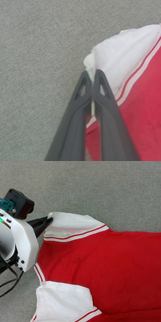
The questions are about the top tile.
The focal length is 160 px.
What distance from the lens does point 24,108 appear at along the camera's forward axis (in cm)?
21.1

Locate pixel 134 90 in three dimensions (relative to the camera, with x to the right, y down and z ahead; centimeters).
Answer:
(6.8, 1.3, 19.9)

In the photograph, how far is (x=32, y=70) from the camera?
0.723 ft

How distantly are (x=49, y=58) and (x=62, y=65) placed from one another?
2.1 cm

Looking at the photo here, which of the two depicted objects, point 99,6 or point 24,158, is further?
point 99,6

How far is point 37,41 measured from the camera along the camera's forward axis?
0.23m

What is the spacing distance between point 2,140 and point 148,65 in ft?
0.66

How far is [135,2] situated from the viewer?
0.23 metres

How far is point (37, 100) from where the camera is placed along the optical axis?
0.691 feet

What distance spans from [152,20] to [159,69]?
0.08 metres

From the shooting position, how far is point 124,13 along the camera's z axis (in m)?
0.23

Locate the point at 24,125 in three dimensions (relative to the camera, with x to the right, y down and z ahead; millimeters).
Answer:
(-66, 53, 206)

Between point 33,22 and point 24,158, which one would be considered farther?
point 33,22

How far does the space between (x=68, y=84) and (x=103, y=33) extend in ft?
0.28

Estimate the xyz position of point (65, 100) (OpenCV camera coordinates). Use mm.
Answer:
(-18, 25, 207)

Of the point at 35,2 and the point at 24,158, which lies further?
the point at 35,2

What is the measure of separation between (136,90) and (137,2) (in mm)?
136

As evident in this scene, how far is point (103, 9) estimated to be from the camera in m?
0.23

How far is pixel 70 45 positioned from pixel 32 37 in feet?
0.19

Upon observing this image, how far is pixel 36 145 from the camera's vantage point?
20.0 cm

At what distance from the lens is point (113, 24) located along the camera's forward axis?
22.2 centimetres
